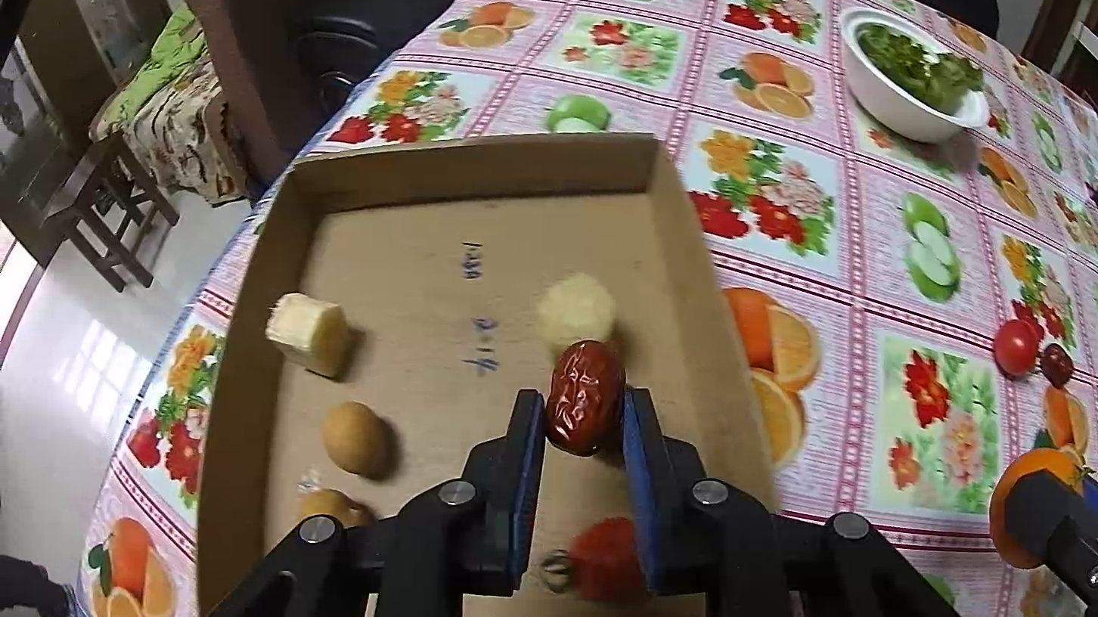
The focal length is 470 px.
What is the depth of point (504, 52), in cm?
33.4
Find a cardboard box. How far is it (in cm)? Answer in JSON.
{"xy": [435, 240], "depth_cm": 23.2}
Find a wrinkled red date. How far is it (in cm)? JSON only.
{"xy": [590, 376], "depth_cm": 11.9}
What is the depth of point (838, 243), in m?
0.24
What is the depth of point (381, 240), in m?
0.23
